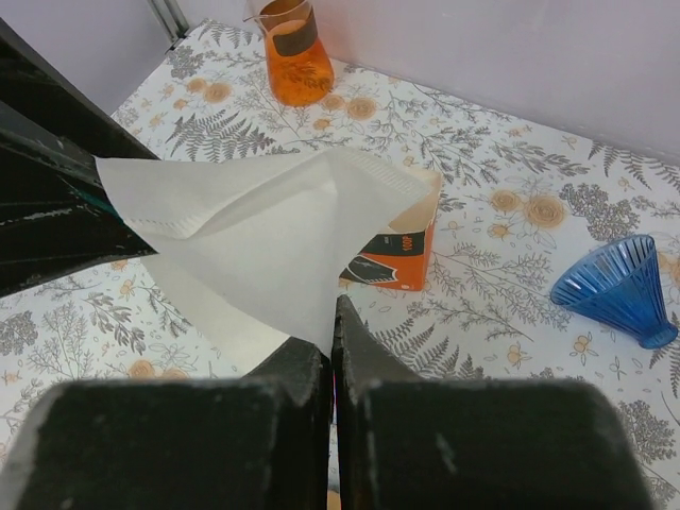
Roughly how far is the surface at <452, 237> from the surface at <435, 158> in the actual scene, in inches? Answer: 4.2 in
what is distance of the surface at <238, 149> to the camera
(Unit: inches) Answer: 21.5 in
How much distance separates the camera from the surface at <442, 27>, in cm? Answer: 46.7 cm
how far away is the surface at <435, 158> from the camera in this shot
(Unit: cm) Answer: 49.5 cm
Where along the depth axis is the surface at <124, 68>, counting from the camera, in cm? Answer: 66.8 cm
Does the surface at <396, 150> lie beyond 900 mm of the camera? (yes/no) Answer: no
